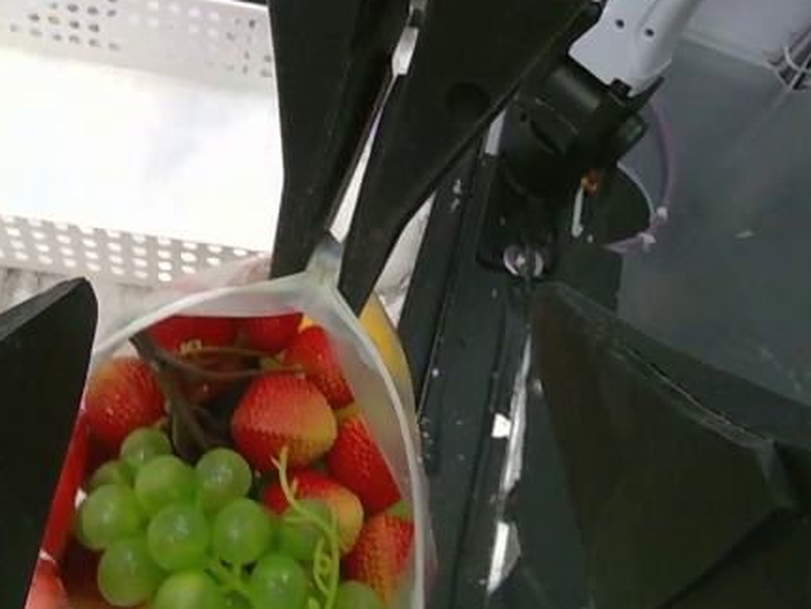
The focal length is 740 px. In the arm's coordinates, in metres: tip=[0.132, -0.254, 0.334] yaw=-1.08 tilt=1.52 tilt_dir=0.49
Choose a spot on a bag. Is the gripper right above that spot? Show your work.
Bag: pixel (236, 291)
Going straight down, the gripper lands at: (257, 487)
Gap right in the image ≈ -0.014 m
Gap up in the image ≈ 0.018 m
Image right, in the arm's axes = (cos(yaw), sin(yaw)) = (cos(-1.08), sin(-1.08)) = (0.471, -0.882)
Image up, in the arm's axes = (-sin(yaw), cos(yaw)) = (0.882, 0.471)
Move = gap right × image right + gap up × image up = -0.014 × (0.471, -0.882) + 0.018 × (0.882, 0.471) = (0.009, 0.021) m
Goal = tip + move = (0.132, -0.254) + (0.009, 0.021) = (0.141, -0.233) m
Distance to move = √(0.009² + 0.021²) = 0.023 m
Lined up (within 0.02 m)? 0.023 ≥ 0.02, so no
